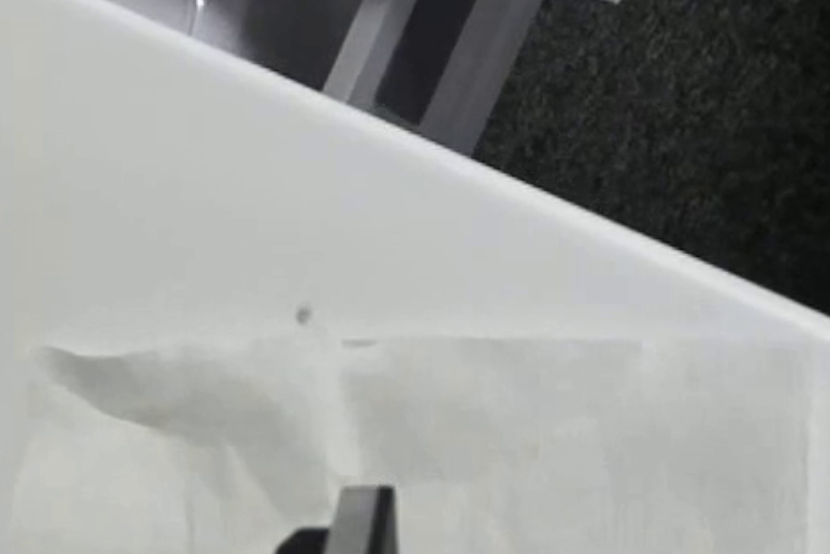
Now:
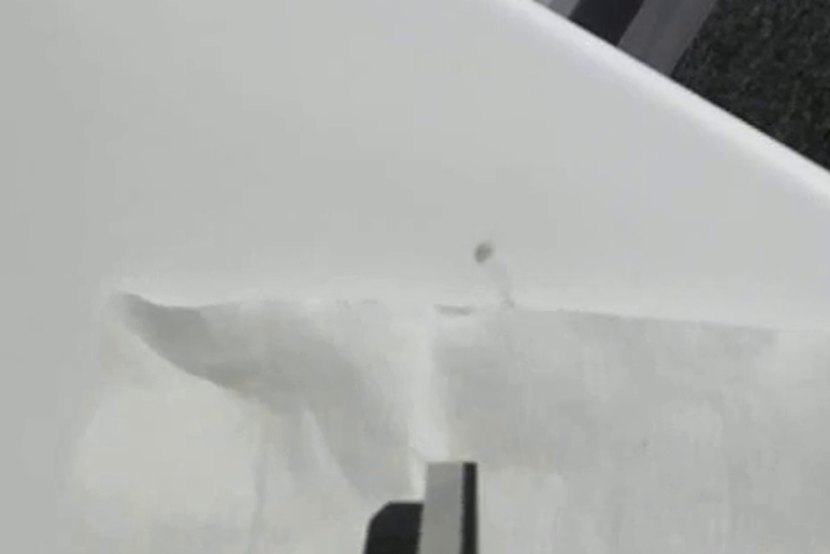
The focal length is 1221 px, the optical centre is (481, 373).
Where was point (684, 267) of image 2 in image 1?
[473, 304]
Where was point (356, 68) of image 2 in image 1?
[171, 169]
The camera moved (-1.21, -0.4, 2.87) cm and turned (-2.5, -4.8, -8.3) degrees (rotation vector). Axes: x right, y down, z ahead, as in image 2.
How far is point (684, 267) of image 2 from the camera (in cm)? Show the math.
Match in image 1: (473, 304)
Lens distortion: small
Corrected for the turn = (473, 304) rotated by (2.5, 4.8, 8.3) degrees = (589, 257)
Parallax in x = 589 - 684 = -95 px
Pixels from centre = 589 - 481 = 108 px
Depth = (focal length * move right - pixels from centre * move ahead) / parallax = (1221 * (-1.21) - 108 * 2.87) / (-95) = (-1477.41 - 309.96) / (-95) = -1787.37 / (-95) = 18.8 cm
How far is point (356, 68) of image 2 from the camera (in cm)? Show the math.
Match in image 1: (171, 169)
Lens distortion: small
Corrected for the turn = (171, 169) rotated by (2.5, 4.8, 8.3) degrees = (311, 83)
Parallax in x = 311 - 356 = -45 px
Pixels from centre = 311 - 481 = -170 px
Depth = (focal length * move right - pixels from centre * move ahead) / parallax = (1221 * (-1.21) - (-170) * 2.87) / (-45) = (-1477.41 - (-487.9)) / (-45) = -989.51 / (-45) = 22.0 cm
